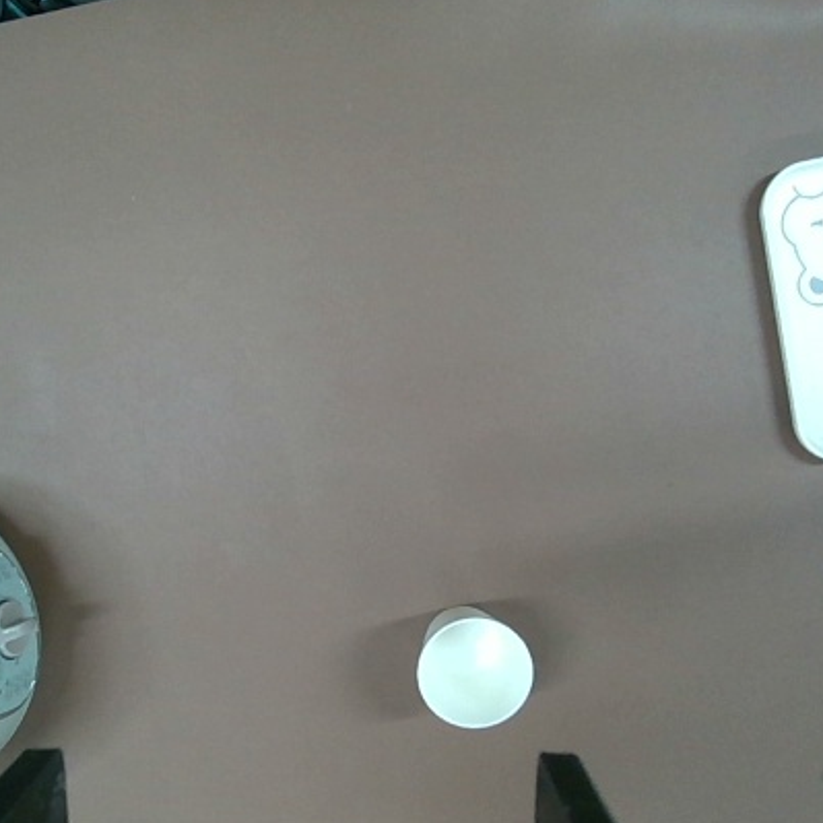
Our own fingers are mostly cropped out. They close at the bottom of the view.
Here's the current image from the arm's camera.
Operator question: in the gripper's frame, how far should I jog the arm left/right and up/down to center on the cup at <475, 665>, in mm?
The gripper should go 93 mm to the right and 86 mm down.
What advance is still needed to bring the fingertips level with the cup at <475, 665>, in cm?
36.8 cm in the pointing direction.
